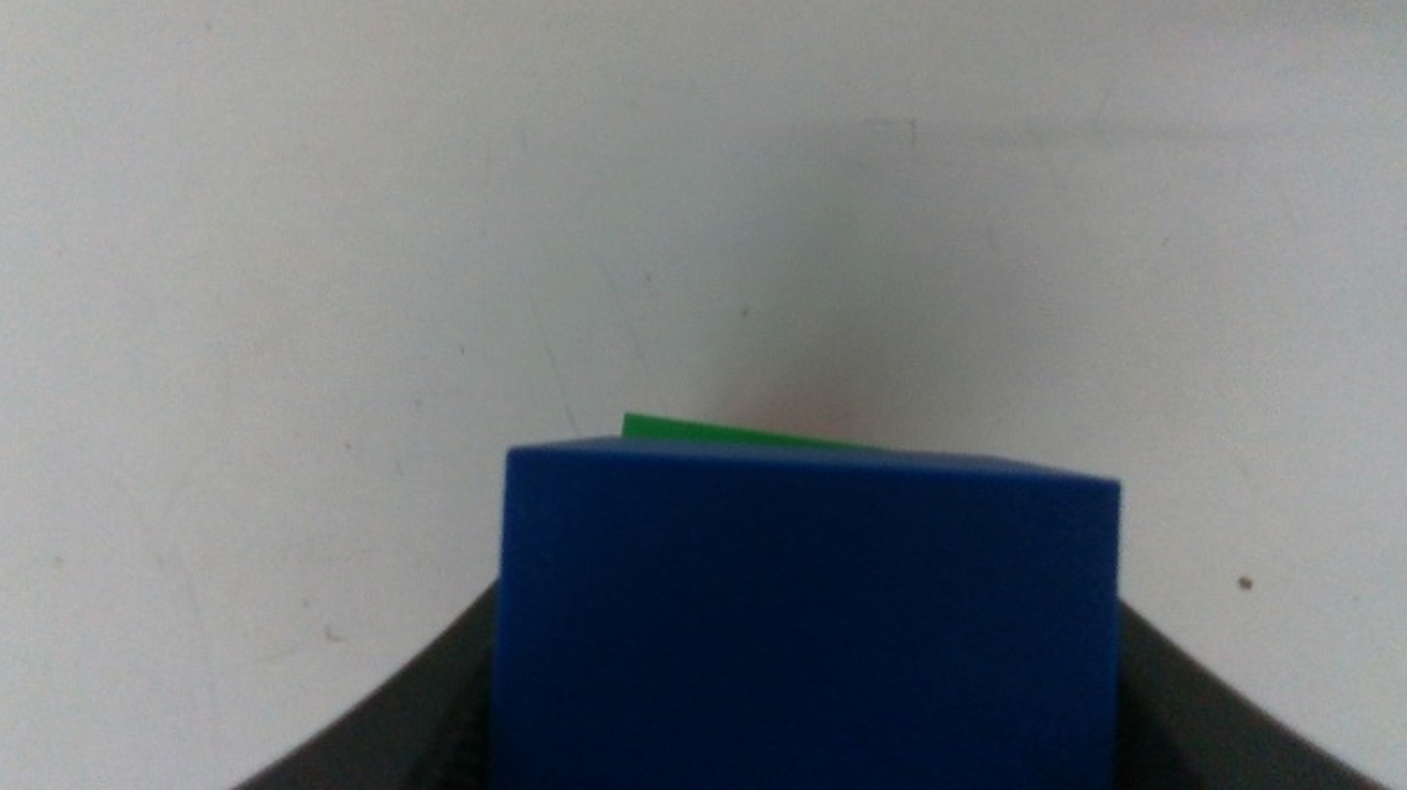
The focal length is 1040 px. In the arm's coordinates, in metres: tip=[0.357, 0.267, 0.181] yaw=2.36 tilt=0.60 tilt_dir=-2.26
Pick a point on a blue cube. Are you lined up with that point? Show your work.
Blue cube: at (805, 617)
Where the gripper would land if it went straight down: (775, 661)
Gap right in the image: about 0.003 m
Gap up in the image: about 0.004 m
Image right, in the arm's axes = (cos(yaw), sin(yaw)) = (cos(2.36), sin(2.36)) = (-0.710, 0.704)
Image up, in the arm's axes = (-sin(yaw), cos(yaw)) = (-0.704, -0.710)
Move = gap right * image right + gap up * image up = 0.003 * (-0.710, 0.704) + 0.004 * (-0.704, -0.710) = (-0.005, -0.001) m
Target = tip + move = (0.357, 0.267) + (-0.005, -0.001) = (0.352, 0.266) m
Length of the move = sqrt((-0.005)^2 + (-0.001)^2) = 0.005 m
Lined up (within 0.02 m)? 0.005 < 0.02, so yes
